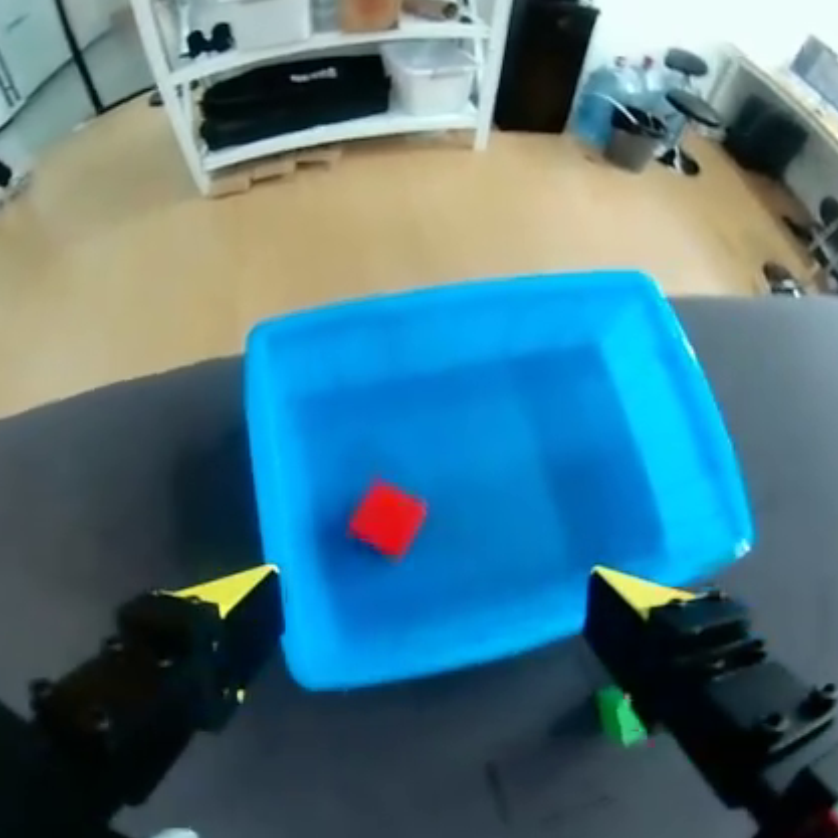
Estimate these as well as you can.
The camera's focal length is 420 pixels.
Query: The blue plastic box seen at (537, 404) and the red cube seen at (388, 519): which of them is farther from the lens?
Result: blue plastic box
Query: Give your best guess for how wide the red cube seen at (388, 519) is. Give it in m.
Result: 0.030
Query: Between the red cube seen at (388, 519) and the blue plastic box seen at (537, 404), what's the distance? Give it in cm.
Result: 12.0
